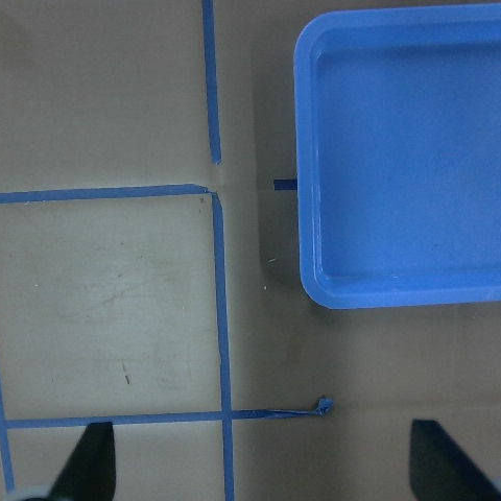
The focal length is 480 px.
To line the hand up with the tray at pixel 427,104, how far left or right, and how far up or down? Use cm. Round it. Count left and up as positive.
(-17, 16)
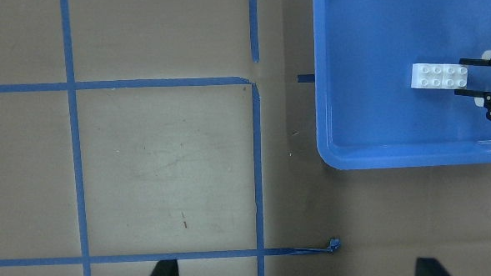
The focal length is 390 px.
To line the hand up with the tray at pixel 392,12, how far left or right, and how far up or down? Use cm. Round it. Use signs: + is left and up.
(-15, 16)
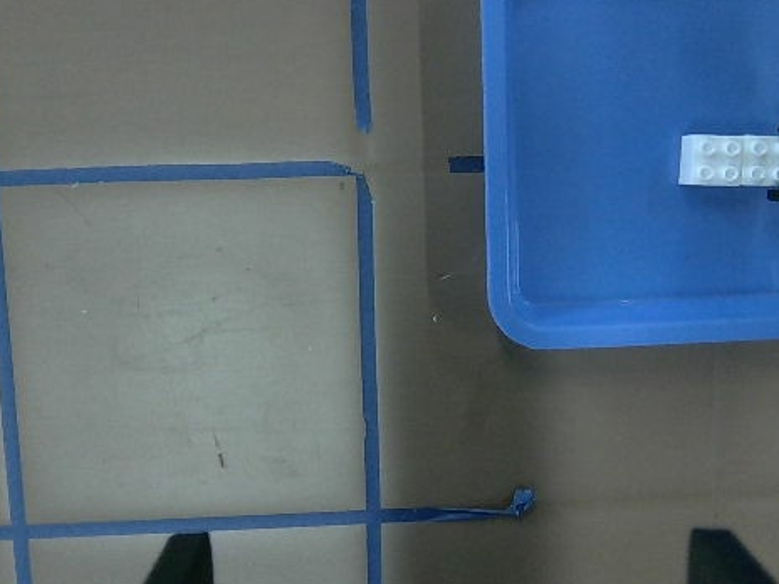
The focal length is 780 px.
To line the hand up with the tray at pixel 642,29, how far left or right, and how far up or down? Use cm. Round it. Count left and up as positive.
(-14, 17)
